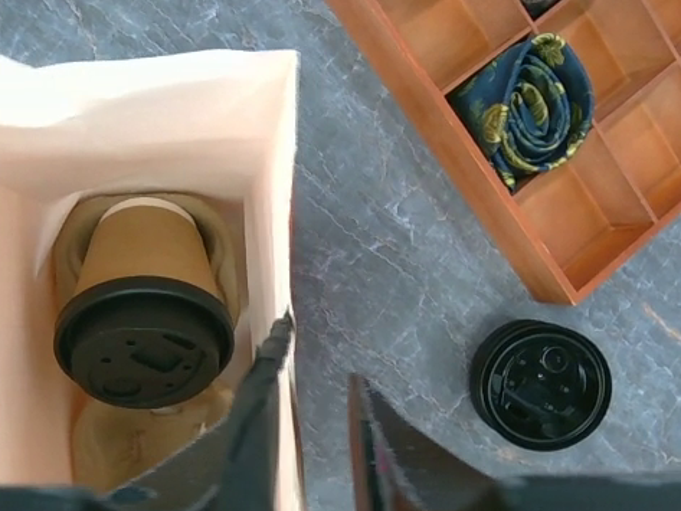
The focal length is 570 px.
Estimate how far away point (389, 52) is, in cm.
37.1
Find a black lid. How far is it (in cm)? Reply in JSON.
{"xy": [540, 376], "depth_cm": 40.5}
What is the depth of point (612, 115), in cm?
39.7
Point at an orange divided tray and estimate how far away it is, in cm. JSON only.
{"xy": [674, 78], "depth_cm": 41.1}
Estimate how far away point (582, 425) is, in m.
0.40
